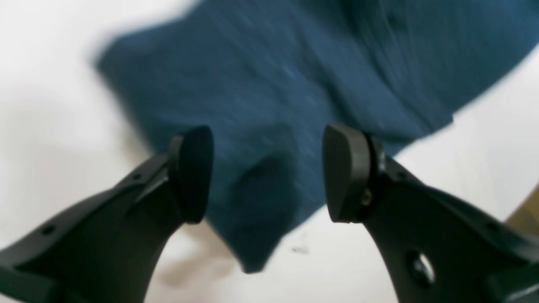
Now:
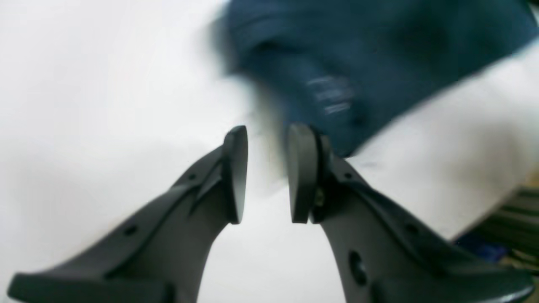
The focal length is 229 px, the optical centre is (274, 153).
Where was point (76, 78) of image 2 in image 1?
out of view
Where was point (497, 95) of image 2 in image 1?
[457, 150]
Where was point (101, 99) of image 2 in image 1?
out of view
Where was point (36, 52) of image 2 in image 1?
out of view
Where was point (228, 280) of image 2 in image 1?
out of view
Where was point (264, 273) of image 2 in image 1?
out of view
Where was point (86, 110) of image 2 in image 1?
out of view
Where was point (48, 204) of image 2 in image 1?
out of view
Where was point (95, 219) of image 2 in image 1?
out of view
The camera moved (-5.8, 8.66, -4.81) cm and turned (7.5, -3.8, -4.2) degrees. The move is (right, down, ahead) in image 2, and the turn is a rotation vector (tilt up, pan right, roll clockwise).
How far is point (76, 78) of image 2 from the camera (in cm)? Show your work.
Same point in image 1: out of view, so can't triangulate
Estimated depth: about 20.2 cm
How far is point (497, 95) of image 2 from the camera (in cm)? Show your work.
Same point in image 1: (457, 150)
Lens distortion: small
Corrected for the turn = (457, 150) rotated by (-7.5, 3.8, 4.2) degrees = (484, 196)
Shift in y = 196 - 95 = 101 px
Pixels from centre = 196 - 153 = 43 px
Depth = (focal length * move down - pixels from centre * move ahead) / shift = (229 * 8.66 - 43 * (-4.81)) / 101 = (1983.14 - (-206.83)) / 101 = 2189.97 / 101 = 21.7 cm
